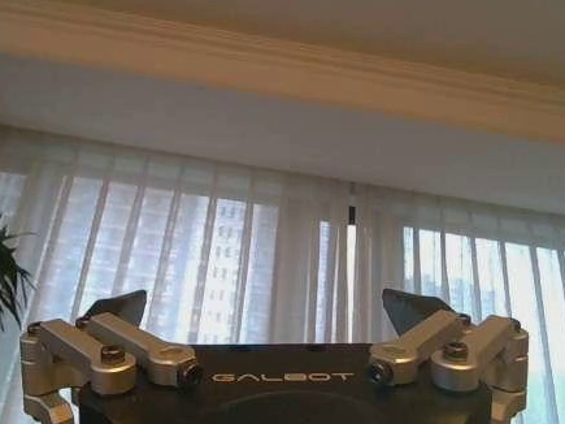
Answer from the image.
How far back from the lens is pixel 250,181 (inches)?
I'd say 106.0 inches.

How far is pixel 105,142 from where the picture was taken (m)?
I'd estimate 2.589 meters.

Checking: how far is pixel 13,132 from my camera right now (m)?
I'd say 2.487 meters.

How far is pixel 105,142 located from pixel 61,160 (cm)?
Estimated: 24.2 centimeters.

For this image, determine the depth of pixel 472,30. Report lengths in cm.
About 180.4 centimeters.

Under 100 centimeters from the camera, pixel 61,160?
No.

